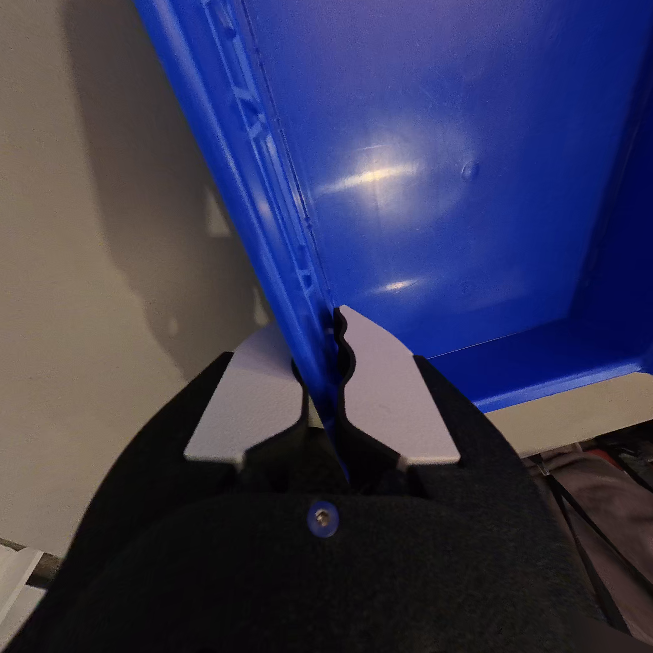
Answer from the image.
camera proximity the blue plastic bin located at x=441, y=148 vs the spot at pixel x=246, y=6 = The spot at pixel x=246, y=6.
spatial distance the blue plastic bin located at x=441, y=148 to the pale beige tabletop located at x=88, y=247 = 19.6 cm.
Euclidean the spot at pixel x=553, y=160–the spot at pixel x=77, y=163 = 24.8 cm.
estimated depth of the spot at pixel x=476, y=160 = 15.1 cm.
camera range to the pale beige tabletop located at x=88, y=247 = 14.7 cm.
the spot at pixel x=77, y=163 range from camera = 12.7 cm.
the spot at pixel x=0, y=54 z-depth = 10.6 cm.
the spot at pixel x=553, y=160 distance from viewpoint = 15.7 cm.
